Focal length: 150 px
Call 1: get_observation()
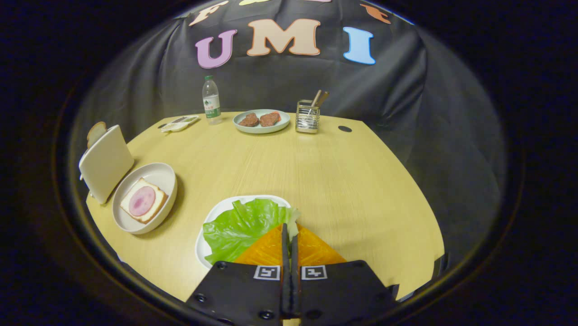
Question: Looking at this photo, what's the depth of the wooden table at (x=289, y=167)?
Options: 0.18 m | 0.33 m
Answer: 0.33 m

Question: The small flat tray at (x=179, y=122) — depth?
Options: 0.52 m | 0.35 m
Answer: 0.52 m

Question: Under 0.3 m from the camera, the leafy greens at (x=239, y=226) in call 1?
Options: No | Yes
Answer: Yes

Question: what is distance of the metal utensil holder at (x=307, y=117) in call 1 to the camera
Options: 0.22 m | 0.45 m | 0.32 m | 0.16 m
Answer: 0.45 m

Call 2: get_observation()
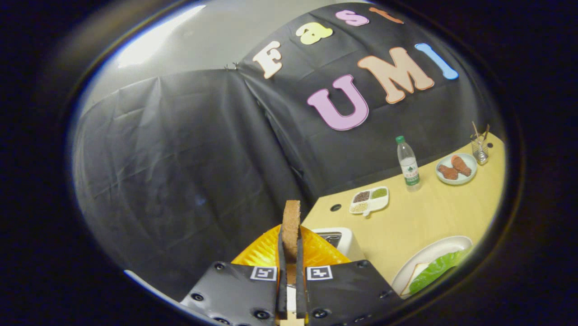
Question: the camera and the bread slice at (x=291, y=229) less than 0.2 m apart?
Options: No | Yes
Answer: Yes

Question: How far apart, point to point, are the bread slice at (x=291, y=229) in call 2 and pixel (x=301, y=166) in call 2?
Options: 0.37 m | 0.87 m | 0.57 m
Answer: 0.87 m

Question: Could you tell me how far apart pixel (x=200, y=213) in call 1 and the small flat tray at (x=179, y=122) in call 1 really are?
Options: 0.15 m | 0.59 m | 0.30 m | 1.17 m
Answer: 0.59 m

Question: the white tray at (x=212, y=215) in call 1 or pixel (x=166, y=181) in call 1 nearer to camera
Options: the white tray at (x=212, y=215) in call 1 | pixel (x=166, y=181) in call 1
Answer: the white tray at (x=212, y=215) in call 1

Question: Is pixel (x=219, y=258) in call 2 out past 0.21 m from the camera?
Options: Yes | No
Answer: Yes

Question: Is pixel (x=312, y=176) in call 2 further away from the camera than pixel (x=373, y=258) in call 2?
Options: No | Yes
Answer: Yes

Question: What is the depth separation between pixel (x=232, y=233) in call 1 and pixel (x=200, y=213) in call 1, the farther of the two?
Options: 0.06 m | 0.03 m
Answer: 0.06 m

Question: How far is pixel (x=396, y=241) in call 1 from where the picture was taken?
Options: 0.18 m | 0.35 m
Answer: 0.18 m

